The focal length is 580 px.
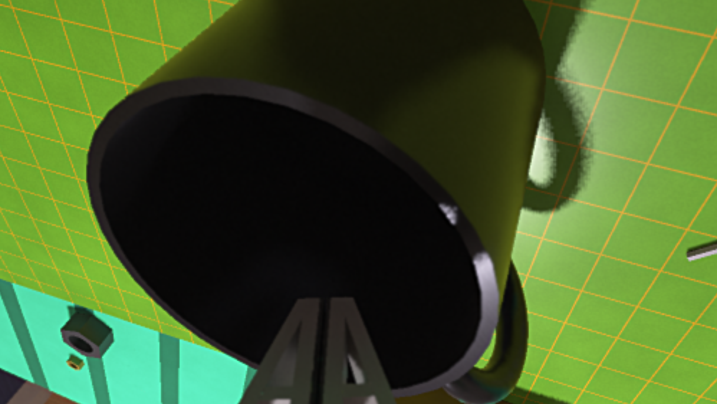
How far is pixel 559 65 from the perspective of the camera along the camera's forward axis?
0.159m

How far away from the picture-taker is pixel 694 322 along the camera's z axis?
20.2 cm

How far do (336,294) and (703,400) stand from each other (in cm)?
16.3

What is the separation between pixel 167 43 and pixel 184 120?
6.3 cm

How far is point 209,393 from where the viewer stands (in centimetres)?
37.7

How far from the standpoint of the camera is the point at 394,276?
0.567 feet

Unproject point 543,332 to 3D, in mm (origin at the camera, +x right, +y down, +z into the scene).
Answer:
(75, 53, 231)

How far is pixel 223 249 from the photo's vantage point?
0.165 meters

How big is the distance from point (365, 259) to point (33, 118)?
0.163 m

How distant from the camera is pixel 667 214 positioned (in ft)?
0.583

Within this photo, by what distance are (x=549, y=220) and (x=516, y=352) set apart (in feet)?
0.165

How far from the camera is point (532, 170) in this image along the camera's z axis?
0.604 feet

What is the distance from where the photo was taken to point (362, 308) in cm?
16.6

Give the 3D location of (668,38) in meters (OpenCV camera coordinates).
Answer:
(0.078, -0.041, 0.145)
